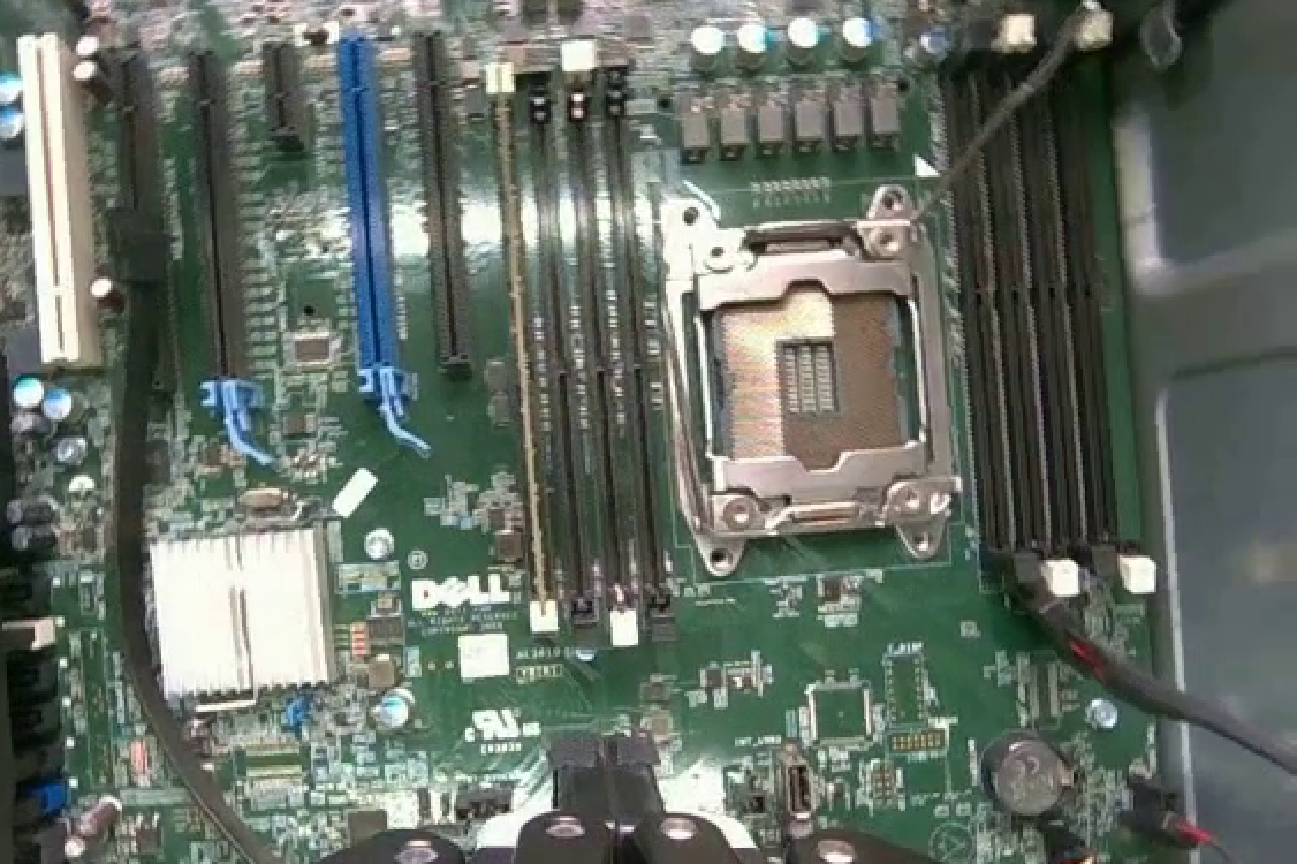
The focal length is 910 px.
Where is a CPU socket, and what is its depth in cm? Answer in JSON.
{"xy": [807, 388], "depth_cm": 25.1}
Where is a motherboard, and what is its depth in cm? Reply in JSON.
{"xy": [593, 399], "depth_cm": 24.8}
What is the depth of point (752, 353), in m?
0.25
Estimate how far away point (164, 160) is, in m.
0.25
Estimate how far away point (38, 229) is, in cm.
23.7
